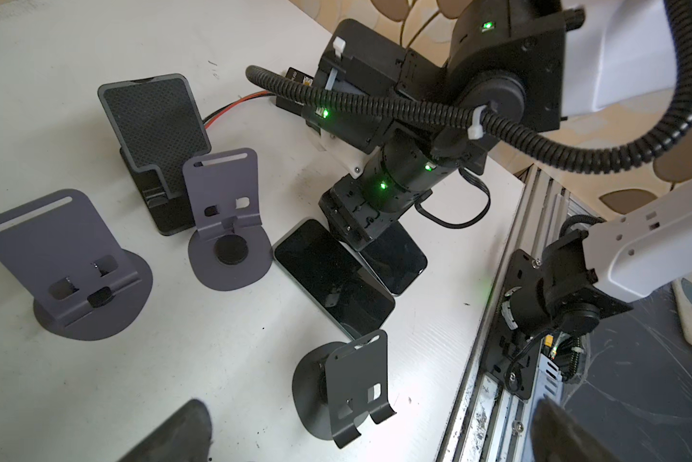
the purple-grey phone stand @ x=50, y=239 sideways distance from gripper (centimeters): 22.2 to the left
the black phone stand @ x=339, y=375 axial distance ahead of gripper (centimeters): 11.5
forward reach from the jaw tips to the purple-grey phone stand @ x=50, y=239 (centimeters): 13.4
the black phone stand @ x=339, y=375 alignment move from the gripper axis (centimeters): 2.5 to the left, 11.9 down
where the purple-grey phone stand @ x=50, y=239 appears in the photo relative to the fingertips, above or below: above
